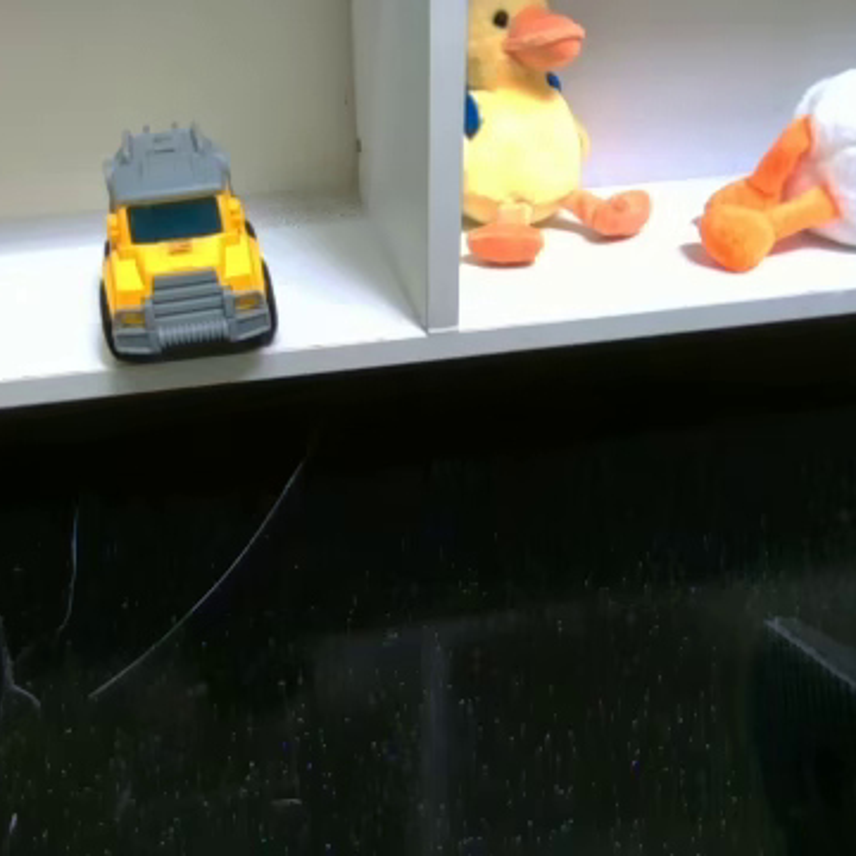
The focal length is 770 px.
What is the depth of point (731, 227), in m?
0.321
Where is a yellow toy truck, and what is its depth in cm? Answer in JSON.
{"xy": [189, 300], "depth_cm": 26.8}
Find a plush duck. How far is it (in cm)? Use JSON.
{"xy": [526, 139], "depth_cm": 34.6}
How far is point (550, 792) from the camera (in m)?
0.241
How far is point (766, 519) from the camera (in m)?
0.344
